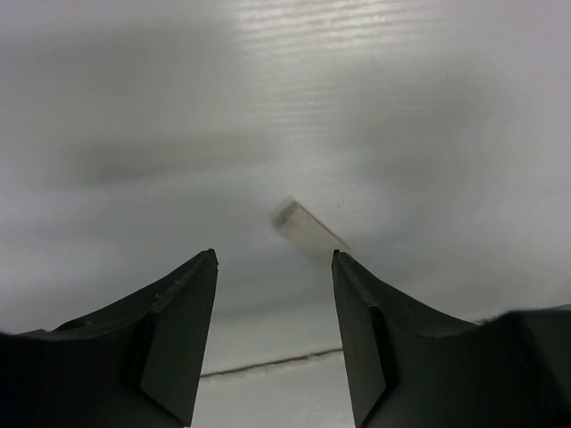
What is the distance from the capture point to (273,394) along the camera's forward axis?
278 millimetres

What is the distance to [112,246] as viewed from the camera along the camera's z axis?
0.668 feet

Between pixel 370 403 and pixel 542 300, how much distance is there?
291 mm

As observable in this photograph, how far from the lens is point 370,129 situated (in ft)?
0.67

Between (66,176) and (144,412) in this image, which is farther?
(66,176)

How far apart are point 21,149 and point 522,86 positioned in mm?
281

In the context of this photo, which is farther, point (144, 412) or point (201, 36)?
point (201, 36)

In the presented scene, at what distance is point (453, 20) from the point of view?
186 millimetres

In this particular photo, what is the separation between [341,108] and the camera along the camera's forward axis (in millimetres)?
194

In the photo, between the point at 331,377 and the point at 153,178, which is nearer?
the point at 153,178

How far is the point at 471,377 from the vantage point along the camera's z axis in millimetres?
42

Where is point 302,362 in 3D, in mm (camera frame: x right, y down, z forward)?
(10, 114, 269)

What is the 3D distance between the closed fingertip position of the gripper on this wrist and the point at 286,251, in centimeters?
7.7

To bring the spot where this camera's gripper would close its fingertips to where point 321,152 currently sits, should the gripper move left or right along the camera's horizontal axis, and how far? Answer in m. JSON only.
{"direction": "right", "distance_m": 0.026}

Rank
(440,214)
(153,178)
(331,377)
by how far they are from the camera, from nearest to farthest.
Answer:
(153,178)
(440,214)
(331,377)

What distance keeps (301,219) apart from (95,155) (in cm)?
11.9

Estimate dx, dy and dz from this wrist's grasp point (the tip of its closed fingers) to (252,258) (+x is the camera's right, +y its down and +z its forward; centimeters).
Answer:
(-1.7, 0.9, 7.5)

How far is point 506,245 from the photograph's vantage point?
26.0 cm

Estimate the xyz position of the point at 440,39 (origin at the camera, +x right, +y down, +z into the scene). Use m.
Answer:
(0.082, -0.095, 0.189)

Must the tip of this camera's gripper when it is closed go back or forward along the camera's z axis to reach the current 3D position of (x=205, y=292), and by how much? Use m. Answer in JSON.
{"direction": "back", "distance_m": 0.021}

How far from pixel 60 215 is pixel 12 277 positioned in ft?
0.17

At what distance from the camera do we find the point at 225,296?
0.23 metres

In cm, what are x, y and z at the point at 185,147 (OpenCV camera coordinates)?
(-5.6, -3.6, 18.8)

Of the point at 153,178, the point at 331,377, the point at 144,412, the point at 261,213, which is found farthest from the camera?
the point at 331,377

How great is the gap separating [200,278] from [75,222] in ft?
0.38

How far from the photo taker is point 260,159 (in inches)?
7.80

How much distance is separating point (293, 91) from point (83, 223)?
5.42 inches
